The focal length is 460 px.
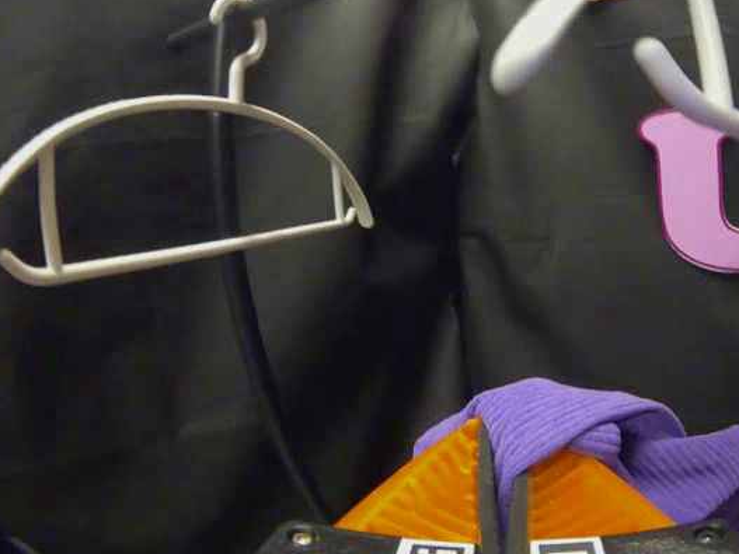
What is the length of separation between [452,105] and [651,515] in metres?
0.762

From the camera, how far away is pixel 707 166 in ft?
1.600

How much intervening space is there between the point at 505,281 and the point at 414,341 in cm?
20.2

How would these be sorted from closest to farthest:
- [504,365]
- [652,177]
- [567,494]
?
[567,494] → [652,177] → [504,365]

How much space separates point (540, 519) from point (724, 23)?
2.431 ft

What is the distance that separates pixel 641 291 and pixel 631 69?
0.403 m

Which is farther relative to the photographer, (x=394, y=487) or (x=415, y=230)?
(x=415, y=230)

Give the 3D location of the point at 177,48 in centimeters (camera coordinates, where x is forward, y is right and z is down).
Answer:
(28.5, -16.4, -18.4)

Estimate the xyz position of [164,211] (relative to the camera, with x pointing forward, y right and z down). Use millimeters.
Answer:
(469, -237, -72)

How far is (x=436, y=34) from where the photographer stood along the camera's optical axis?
0.698 metres

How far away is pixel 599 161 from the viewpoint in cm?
60.2

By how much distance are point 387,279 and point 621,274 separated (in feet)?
1.188

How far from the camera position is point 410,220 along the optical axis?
70.3cm

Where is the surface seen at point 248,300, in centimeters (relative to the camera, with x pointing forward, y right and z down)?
(30.6, -8.5, 2.0)

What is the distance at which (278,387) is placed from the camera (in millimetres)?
573

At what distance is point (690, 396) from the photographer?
1.828 ft

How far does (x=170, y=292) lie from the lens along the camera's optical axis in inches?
19.56

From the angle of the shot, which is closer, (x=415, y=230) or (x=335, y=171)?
(x=335, y=171)

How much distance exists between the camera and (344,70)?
1.928 feet

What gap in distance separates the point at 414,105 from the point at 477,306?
42.0 cm

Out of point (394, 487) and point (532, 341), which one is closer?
point (394, 487)

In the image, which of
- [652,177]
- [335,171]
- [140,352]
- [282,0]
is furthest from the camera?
[652,177]

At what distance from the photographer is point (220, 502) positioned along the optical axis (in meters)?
0.543
